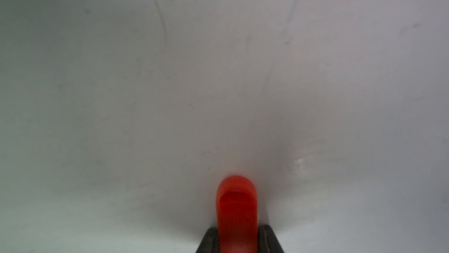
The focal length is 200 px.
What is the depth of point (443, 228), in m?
0.089
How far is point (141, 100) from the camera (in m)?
0.067
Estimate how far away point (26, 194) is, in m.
0.081
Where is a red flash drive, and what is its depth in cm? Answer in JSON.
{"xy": [236, 194], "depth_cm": 7.5}
